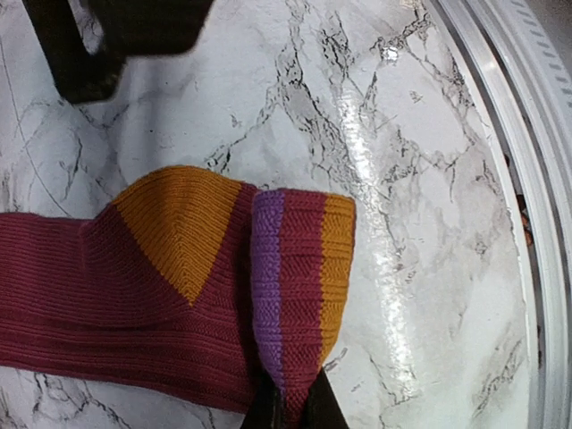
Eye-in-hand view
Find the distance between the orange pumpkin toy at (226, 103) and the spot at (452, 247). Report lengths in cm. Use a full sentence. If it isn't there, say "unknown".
unknown
Where in the image do you see a metal frame rail, and how far from the camera (in cm)? If it isn't there, say "unknown".
(527, 179), 12.6 centimeters
